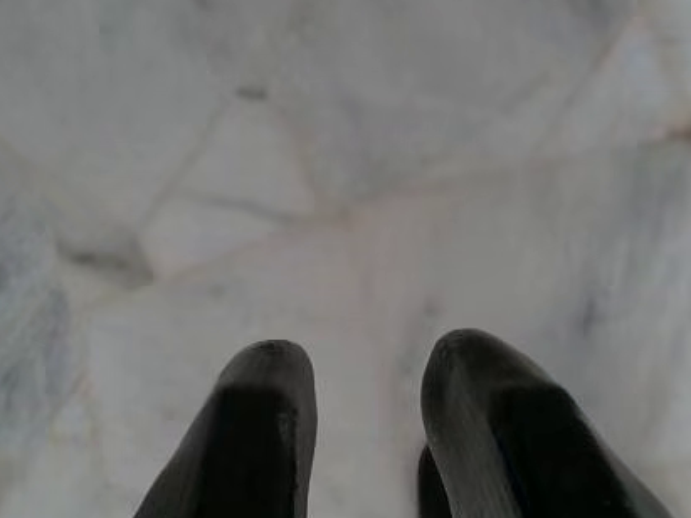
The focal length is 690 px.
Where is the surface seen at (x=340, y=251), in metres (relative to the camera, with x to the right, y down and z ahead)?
(-0.005, -0.006, 0.735)

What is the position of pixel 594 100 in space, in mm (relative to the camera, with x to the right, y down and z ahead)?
(261, -165, 743)

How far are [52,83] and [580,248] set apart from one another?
2.115 feet

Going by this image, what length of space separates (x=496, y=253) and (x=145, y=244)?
38.2 cm

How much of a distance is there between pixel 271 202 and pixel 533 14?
35.3cm

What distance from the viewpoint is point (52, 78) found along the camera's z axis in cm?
84.5

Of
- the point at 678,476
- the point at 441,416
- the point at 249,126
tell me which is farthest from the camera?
the point at 249,126

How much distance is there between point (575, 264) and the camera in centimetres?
70.7

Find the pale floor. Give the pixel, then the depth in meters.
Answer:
(333,128), 0.768 meters

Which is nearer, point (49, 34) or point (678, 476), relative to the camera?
point (678, 476)

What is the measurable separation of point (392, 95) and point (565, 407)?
722 mm

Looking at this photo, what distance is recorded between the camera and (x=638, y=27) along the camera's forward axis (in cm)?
76.1

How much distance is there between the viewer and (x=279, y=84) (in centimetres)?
79.1

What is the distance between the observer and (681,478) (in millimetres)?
662

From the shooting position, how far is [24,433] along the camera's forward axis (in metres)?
0.734

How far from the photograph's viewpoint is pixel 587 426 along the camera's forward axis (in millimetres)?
74

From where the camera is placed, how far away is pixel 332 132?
2.515ft
